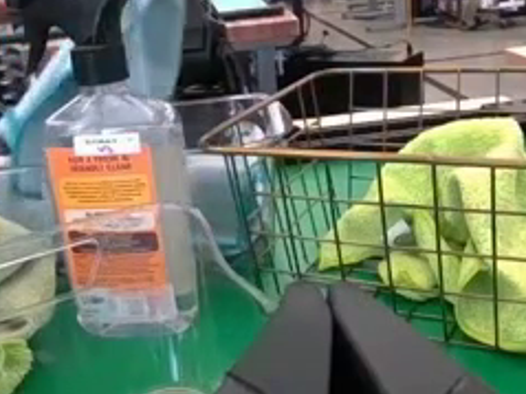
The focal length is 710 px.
Do you think the small bottle is too wide for the gripper fingers if they open to 45 mm? Yes or no?
=> Yes.
what sideways direction should the small bottle move in to be centred in the image horizontally?
=> Right.
